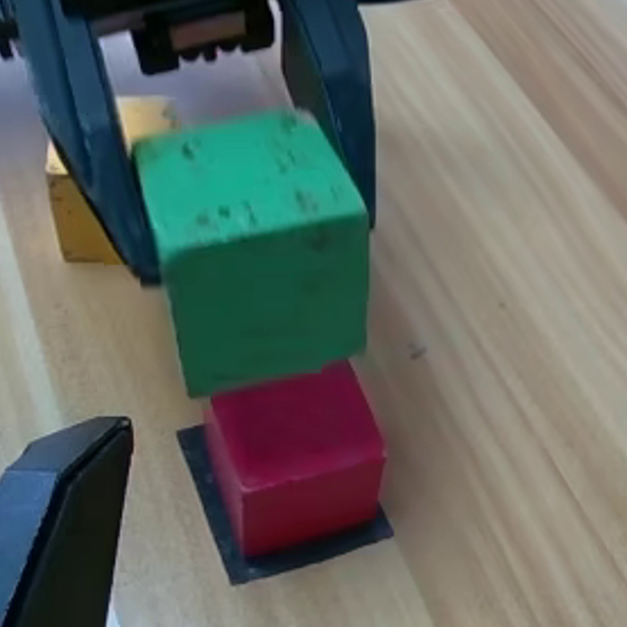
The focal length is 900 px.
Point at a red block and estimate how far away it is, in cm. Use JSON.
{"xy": [297, 456], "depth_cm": 22.9}
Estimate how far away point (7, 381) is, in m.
0.279
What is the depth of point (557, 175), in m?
0.355
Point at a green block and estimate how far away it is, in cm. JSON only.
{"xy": [261, 247], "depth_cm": 17.0}
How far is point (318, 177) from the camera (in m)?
0.178
